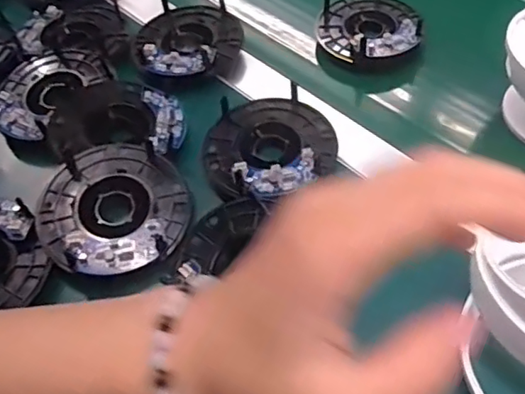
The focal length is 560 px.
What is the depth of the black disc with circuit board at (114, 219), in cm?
40.0
